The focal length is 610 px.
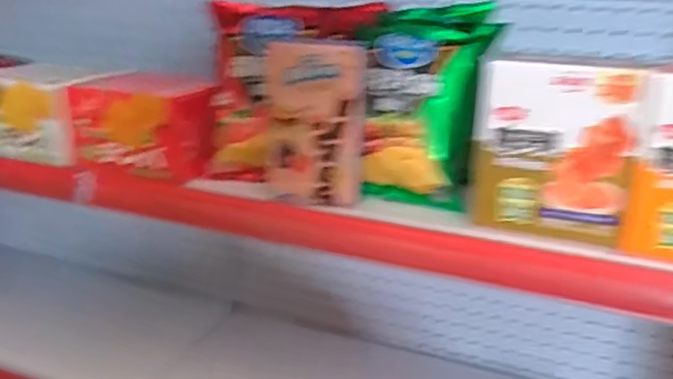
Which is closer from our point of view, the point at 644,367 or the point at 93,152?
the point at 93,152

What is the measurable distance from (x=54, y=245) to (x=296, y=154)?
131.0 centimetres

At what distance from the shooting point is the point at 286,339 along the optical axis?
1158 mm

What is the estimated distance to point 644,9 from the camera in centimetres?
67.7

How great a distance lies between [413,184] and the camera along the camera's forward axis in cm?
59.1

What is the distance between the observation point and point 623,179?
18.89 inches

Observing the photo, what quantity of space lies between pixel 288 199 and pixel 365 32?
0.629ft

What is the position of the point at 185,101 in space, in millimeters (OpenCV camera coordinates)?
(-157, -91, 632)

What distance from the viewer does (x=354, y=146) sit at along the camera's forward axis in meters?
0.55

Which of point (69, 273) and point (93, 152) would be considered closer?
point (93, 152)

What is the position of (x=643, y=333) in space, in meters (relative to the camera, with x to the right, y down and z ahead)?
(0.403, 0.190, 0.801)

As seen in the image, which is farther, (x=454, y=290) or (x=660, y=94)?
(x=454, y=290)

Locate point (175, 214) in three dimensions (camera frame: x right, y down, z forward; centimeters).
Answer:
(-19.1, 3.0, 72.2)

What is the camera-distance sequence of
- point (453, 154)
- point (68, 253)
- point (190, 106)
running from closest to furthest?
point (453, 154), point (190, 106), point (68, 253)

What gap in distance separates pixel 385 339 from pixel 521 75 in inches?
20.83

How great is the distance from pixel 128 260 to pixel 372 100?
4.400 ft

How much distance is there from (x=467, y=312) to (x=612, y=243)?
413 mm

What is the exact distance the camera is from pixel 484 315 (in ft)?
2.90

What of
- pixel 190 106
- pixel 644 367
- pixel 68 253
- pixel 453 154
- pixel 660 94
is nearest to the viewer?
pixel 660 94

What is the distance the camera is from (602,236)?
0.51 meters

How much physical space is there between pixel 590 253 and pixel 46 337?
1653 millimetres

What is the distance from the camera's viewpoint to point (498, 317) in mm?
879

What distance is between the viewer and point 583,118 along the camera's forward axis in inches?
18.77
